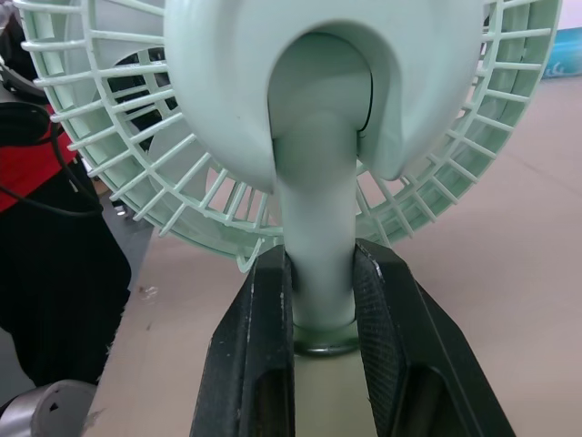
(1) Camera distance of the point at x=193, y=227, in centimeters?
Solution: About 10.8 centimeters
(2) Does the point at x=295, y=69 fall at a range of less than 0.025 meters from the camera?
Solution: No
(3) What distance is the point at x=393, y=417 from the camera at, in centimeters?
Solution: About 6.3 centimeters
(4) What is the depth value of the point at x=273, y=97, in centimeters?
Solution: About 6.3 centimeters
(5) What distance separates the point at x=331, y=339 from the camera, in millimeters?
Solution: About 96 millimeters
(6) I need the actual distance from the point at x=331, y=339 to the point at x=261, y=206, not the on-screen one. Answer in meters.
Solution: About 0.042 meters
